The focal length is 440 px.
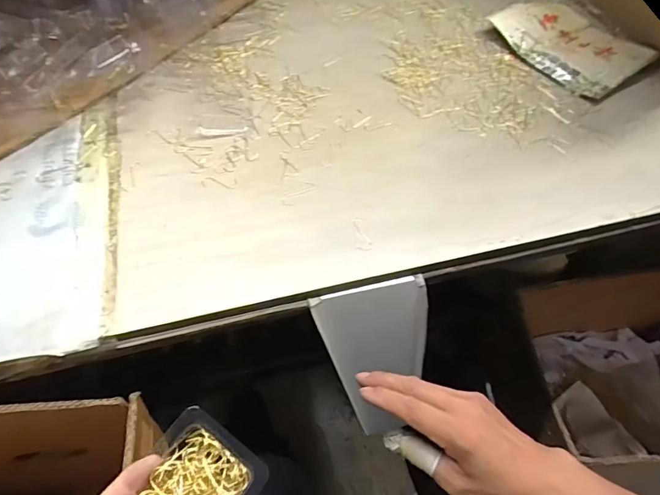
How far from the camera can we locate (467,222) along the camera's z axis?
50.4cm

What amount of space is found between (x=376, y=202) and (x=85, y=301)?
321 mm

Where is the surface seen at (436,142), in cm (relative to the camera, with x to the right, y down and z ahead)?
(13.3, -13.1, 55.1)

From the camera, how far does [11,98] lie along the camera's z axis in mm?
544

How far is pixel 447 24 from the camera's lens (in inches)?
26.49

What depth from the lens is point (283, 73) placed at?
61.5 cm

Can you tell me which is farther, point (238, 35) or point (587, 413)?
point (587, 413)

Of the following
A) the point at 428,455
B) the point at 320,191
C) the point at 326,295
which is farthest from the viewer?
the point at 320,191

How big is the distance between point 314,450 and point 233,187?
2.689 ft

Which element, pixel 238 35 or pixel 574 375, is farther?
pixel 574 375

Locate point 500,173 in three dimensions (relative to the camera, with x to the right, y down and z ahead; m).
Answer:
(0.205, -0.089, 0.531)

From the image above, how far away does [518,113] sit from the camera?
1.881ft

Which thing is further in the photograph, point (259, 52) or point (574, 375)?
point (574, 375)

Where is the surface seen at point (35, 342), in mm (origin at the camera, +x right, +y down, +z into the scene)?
(-271, 88, 411)

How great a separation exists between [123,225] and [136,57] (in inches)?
10.70

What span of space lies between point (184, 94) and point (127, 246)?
0.793ft

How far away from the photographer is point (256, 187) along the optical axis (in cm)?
50.9

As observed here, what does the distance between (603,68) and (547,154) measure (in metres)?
0.187

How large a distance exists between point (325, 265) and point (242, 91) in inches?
11.38

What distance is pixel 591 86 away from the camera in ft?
1.902

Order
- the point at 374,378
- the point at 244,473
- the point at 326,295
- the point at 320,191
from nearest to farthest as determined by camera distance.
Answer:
the point at 244,473
the point at 374,378
the point at 326,295
the point at 320,191

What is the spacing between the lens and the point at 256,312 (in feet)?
1.458

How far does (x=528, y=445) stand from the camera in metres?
0.340
